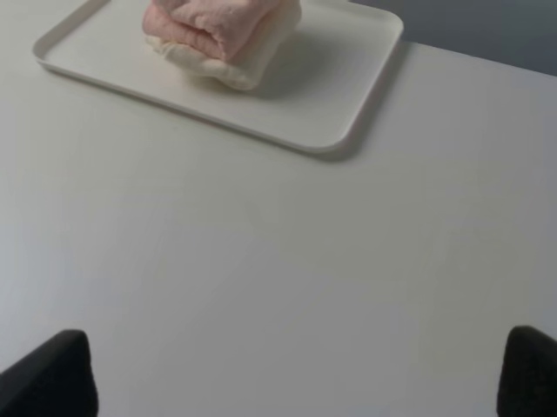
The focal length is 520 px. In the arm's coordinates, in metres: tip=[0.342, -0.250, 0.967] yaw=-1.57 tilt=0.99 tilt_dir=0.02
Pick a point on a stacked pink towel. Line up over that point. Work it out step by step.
Stacked pink towel: pixel (218, 18)
Spot straight below the gripper: below the image
Gap right in the image ~ -0.060 m
Gap up in the image ~ 0.346 m
Image right, in the arm's axes = (cos(yaw), sin(yaw)) = (cos(-1.57), sin(-1.57)) = (0.001, -1.000)
Image up, in the arm's axes = (-sin(yaw), cos(yaw)) = (1.000, 0.001)
Move = gap right * image right + gap up * image up = -0.060 * (0.001, -1.000) + 0.346 * (1.000, 0.001) = (0.346, 0.060) m
Target = tip + move = (0.342, -0.250) + (0.346, 0.060) = (0.688, -0.190) m
Distance to move = sqrt(0.346**2 + 0.060**2) = 0.351 m
Lined up before moving (within 0.02 m)? 0.351 >= 0.02, so no
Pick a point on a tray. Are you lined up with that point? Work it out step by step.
Tray: pixel (340, 78)
Spot straight below the gripper: below the image
Gap right in the image ~ 0.052 m
Gap up in the image ~ 0.370 m
Image right, in the arm's axes = (cos(yaw), sin(yaw)) = (cos(-1.57), sin(-1.57)) = (0.001, -1.000)
Image up, in the arm's axes = (-sin(yaw), cos(yaw)) = (1.000, 0.001)
Move = gap right * image right + gap up * image up = 0.052 * (0.001, -1.000) + 0.370 * (1.000, 0.001) = (0.370, -0.052) m
Target = tip + move = (0.342, -0.250) + (0.370, -0.052) = (0.712, -0.302) m
Distance to move = sqrt(0.370**2 + (-0.052)**2) = 0.374 m
Lined up (within 0.02 m)? 0.374 >= 0.02, so no
